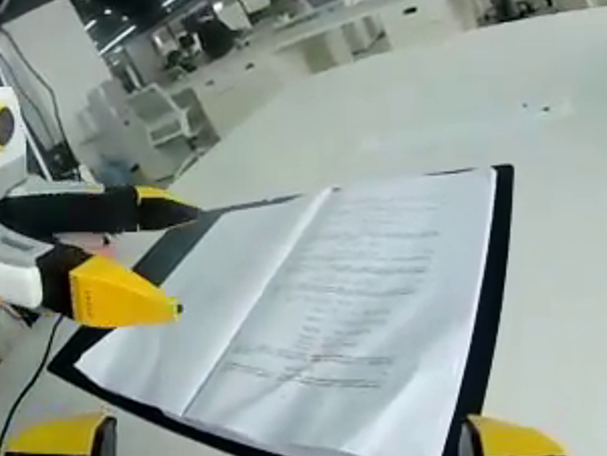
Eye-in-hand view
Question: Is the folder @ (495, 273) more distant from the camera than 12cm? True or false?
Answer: True

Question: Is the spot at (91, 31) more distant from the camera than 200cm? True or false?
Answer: True

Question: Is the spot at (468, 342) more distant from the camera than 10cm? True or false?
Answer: True

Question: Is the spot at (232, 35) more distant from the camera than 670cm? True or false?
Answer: False

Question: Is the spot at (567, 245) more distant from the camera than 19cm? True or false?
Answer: True

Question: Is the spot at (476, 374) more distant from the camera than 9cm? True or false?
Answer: True

